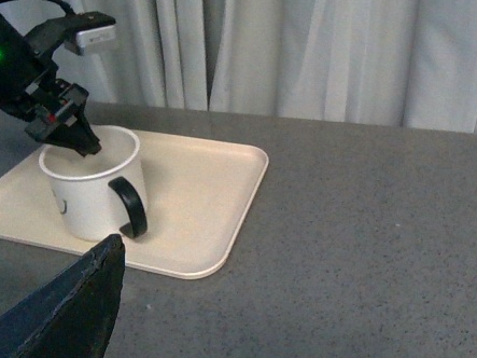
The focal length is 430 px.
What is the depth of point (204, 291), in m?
0.387
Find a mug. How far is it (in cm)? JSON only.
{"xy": [98, 190], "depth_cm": 39.7}
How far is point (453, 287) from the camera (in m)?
0.389
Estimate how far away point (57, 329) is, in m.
0.071
